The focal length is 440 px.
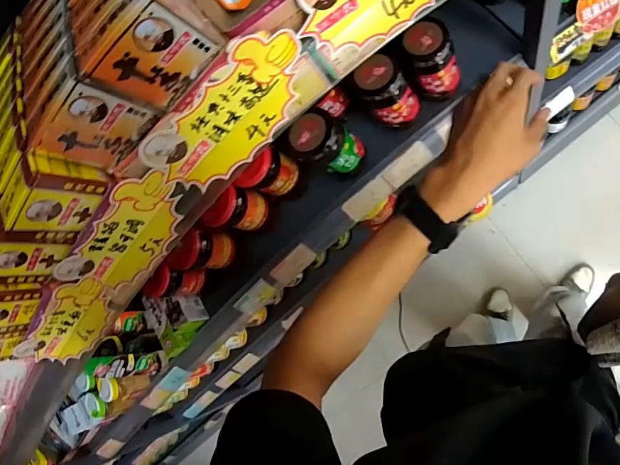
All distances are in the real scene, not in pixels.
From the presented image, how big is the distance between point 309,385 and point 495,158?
0.26 metres

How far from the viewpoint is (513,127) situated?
0.35 metres

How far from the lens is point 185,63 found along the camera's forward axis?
0.26 meters

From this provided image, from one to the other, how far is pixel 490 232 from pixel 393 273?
109.9 centimetres

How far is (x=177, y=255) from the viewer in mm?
579

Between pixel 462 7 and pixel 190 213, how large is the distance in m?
0.52

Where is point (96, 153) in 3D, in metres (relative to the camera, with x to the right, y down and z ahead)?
(-0.153, -0.055, 0.276)

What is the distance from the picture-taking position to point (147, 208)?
33.7 cm

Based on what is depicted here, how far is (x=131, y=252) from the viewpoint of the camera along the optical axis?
1.189ft

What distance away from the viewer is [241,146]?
33.5 cm

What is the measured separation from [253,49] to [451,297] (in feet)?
4.13

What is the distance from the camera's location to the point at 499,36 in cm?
57.3

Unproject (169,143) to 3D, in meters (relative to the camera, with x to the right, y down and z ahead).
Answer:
(-0.104, -0.063, 0.298)

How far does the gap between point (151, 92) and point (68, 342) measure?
28.4 cm

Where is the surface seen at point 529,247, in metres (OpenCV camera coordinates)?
(0.720, 0.046, 1.314)

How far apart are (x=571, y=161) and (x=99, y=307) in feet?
4.56

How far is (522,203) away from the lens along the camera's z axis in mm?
1311

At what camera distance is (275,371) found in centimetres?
40.1
